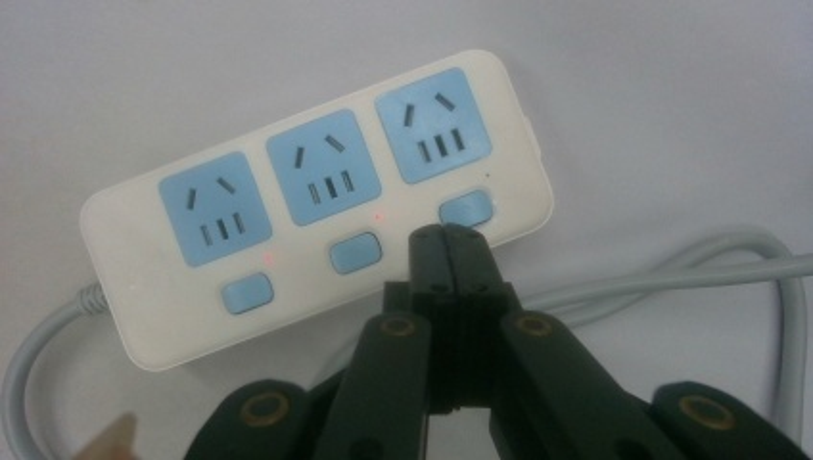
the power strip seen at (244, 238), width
0.068 metres.

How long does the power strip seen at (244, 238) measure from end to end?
0.164 metres.

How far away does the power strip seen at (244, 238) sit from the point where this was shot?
0.149 metres.

